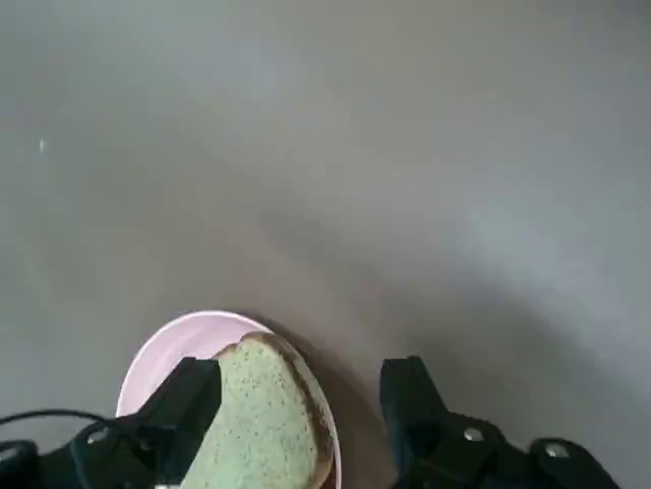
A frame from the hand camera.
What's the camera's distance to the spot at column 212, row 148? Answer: 13.5 inches
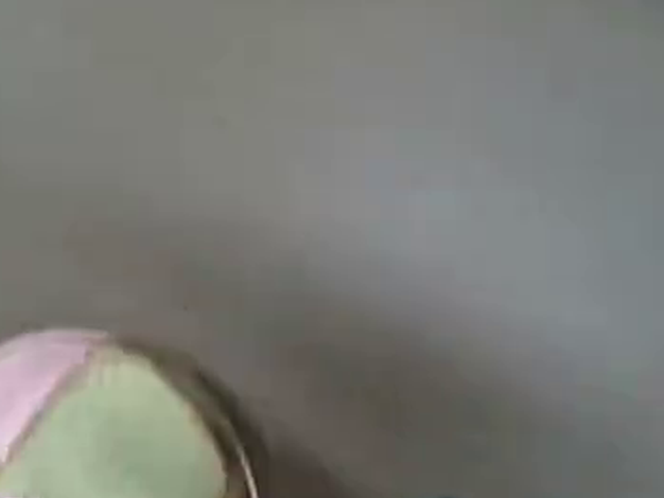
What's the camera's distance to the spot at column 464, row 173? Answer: 14.6 inches
